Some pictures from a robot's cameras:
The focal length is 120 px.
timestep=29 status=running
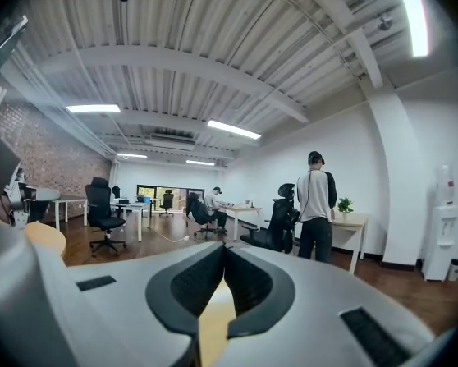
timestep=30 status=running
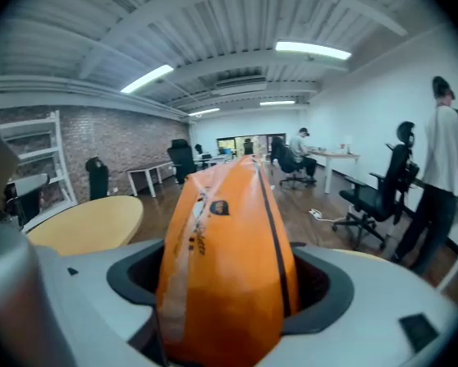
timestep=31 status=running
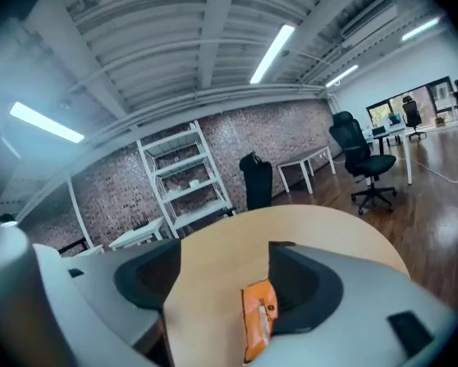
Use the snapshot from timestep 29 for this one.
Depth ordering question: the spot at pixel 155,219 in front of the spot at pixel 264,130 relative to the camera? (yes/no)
no
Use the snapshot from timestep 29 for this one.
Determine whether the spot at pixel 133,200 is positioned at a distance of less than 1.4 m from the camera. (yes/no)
no
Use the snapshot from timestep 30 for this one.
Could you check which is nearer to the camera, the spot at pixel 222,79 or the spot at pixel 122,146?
the spot at pixel 122,146
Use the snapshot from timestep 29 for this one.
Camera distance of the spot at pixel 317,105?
It's 2.11 m away.
